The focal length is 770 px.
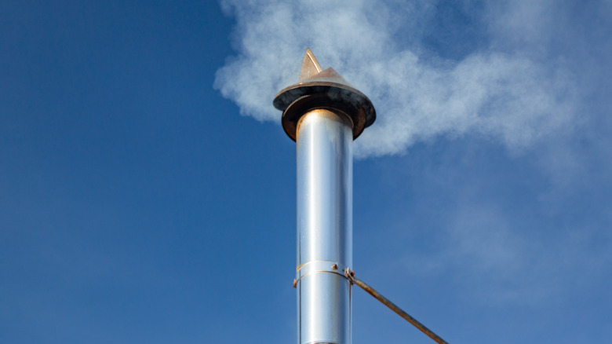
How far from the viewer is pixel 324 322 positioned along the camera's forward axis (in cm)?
589

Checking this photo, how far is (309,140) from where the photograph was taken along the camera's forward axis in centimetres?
684

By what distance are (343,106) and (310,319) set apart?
81.9 inches

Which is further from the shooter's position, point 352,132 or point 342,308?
point 352,132

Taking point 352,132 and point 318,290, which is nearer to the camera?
point 318,290

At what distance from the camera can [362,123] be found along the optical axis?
729cm

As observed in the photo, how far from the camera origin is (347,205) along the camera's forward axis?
6625mm

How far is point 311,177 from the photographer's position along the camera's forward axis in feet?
21.7

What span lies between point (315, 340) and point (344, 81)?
8.32 feet

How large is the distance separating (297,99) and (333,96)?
34 centimetres

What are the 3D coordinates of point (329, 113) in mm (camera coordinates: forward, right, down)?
(6996, 209, -529)

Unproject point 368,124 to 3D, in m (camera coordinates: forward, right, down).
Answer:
(7.34, 0.59, -0.45)

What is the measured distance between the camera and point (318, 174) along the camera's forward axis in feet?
21.7

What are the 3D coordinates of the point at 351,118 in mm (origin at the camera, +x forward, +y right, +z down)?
(7188, 427, -499)

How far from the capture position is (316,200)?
6.48 meters

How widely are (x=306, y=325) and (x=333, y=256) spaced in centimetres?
61

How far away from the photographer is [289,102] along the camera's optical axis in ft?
23.5

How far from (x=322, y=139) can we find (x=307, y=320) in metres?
1.65

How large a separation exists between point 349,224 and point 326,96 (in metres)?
1.22

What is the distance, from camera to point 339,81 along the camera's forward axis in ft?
23.4
